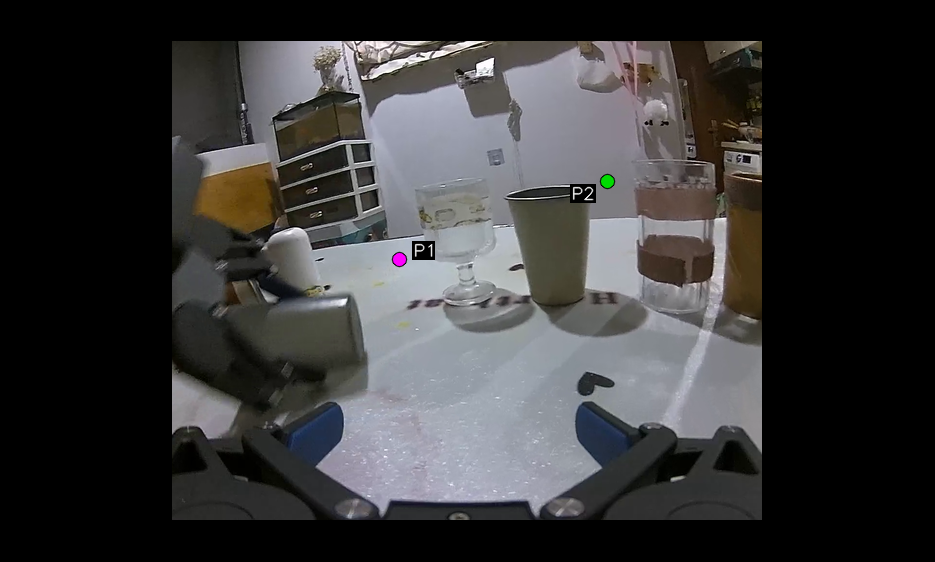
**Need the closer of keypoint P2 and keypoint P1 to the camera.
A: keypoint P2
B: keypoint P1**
B: keypoint P1

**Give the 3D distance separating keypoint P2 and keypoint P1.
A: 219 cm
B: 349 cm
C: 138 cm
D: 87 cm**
D: 87 cm

